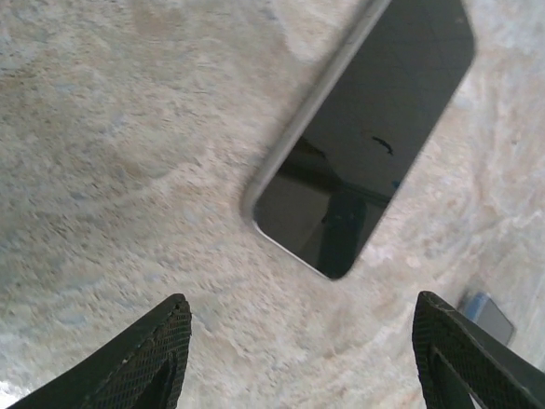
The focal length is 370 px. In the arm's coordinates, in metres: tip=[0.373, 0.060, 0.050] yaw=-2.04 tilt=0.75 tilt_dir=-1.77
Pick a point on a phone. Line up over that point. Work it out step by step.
Phone: pixel (326, 184)
Spot straight below the gripper: (214, 253)
Error right in the image ≈ 0.046 m
Error up in the image ≈ 0.018 m
Image right, in the arm's axes = (cos(yaw), sin(yaw)) = (cos(-2.04), sin(-2.04)) = (-0.452, -0.892)
Image up, in the arm's axes = (-sin(yaw), cos(yaw)) = (0.892, -0.452)
Move = error right × image right + error up × image up = 0.046 × (-0.452, -0.892) + 0.018 × (0.892, -0.452) = (-0.005, -0.049) m
New position = tip + move = (0.373, 0.060) + (-0.005, -0.049) = (0.368, 0.011) m
Distance to move = √((-0.005)² + (-0.049)²) = 0.049 m
Lined up before the move (within 0.02 m)? 0.049 ≥ 0.02, so no
